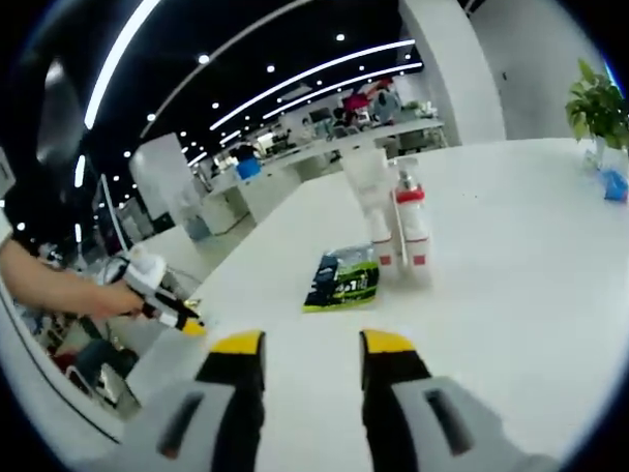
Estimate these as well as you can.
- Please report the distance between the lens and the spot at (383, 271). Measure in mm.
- 290 millimeters or so.
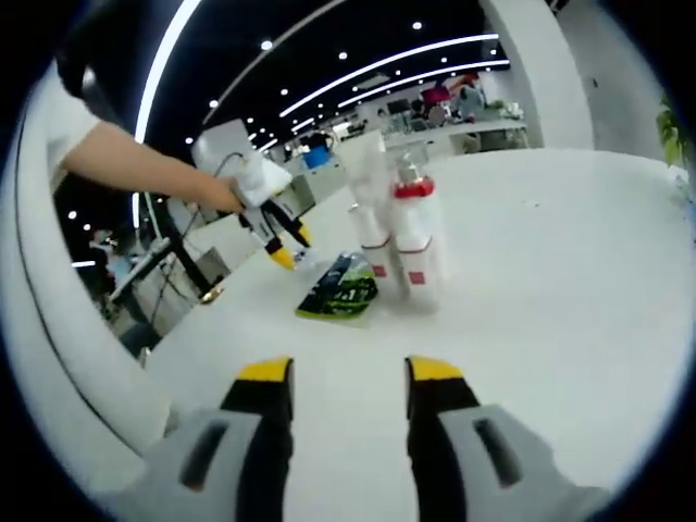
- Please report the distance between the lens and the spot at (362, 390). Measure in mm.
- 178 millimeters or so.
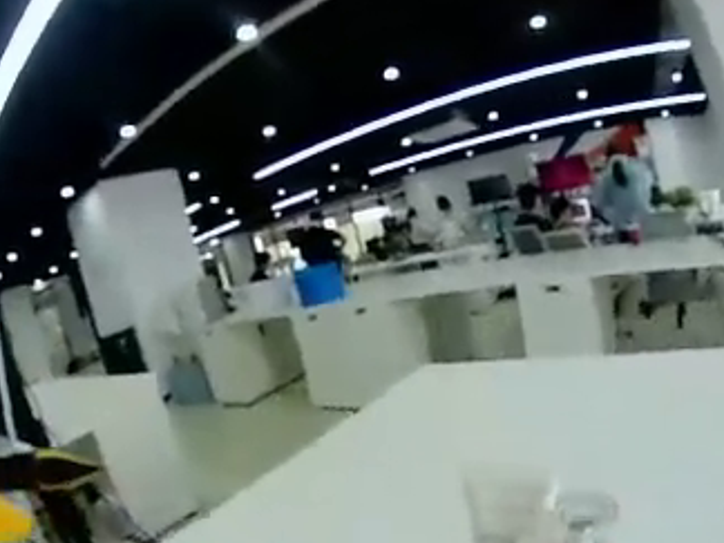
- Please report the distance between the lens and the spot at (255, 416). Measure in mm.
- 3352 millimeters or so.
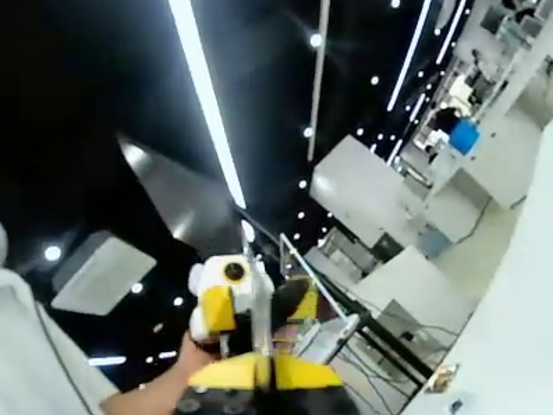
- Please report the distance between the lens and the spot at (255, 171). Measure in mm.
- 3933 millimeters or so.
